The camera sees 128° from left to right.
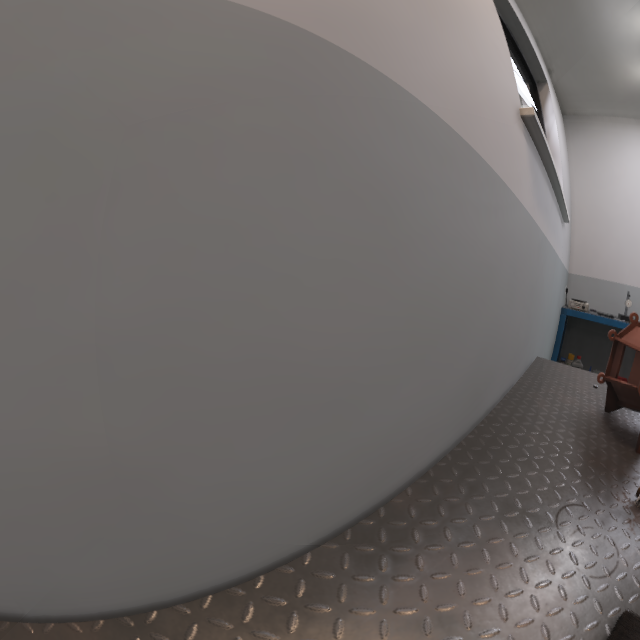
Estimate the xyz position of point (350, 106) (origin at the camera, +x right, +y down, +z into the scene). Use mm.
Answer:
(22, -154, 166)

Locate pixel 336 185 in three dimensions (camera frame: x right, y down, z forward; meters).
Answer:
(0.011, -0.089, 0.175)

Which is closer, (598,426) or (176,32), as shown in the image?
(176,32)

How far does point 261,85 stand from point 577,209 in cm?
315.3

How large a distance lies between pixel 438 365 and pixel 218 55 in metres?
0.35

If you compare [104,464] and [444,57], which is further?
[444,57]

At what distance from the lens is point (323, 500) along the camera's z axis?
0.787 ft

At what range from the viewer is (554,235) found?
914mm

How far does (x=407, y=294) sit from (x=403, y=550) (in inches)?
10.82

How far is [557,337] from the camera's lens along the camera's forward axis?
1660 mm

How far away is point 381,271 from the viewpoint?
0.718 feet

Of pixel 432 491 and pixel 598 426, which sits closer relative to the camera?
pixel 432 491

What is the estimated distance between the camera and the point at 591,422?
0.43 meters

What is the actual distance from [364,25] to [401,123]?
0.10 meters

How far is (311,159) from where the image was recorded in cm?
15.9

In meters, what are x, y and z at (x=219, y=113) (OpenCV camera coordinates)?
(-0.053, -0.109, 0.118)

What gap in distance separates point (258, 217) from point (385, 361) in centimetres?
16.4

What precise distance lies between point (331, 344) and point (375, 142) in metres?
0.16

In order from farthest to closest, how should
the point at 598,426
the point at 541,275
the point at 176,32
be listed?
the point at 541,275
the point at 598,426
the point at 176,32

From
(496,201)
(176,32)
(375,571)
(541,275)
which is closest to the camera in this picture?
(176,32)

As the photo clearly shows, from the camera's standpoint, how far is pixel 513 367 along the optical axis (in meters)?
0.65

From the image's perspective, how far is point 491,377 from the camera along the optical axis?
0.50 metres

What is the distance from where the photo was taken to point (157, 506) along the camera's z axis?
0.451 ft
